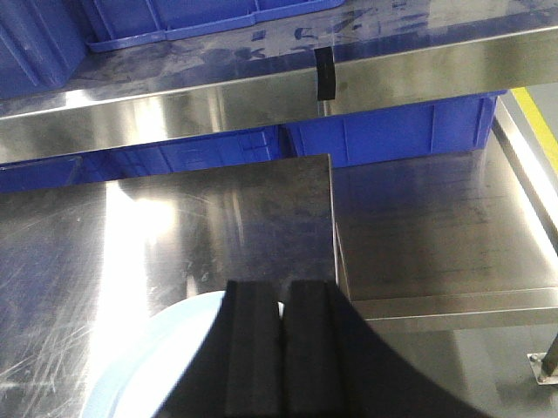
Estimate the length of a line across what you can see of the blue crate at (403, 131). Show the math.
Real size ≈ 45.7 cm
Endpoints: (292, 148), (492, 119)
Size in the image = √((492 − 292)² + (148 − 119)²) = 202 px
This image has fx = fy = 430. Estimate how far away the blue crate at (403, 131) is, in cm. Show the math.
Depth = focal length × real size / size in the image = 430 × 45.7 / 202 = 97.3 cm
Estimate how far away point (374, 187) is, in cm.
102.8
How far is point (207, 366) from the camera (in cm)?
8.3
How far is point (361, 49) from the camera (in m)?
0.435
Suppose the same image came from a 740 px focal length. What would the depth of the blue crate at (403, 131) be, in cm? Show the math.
Depth = focal length × real size / size in the image = 740 × 45.7 / 202 = 167.4 cm
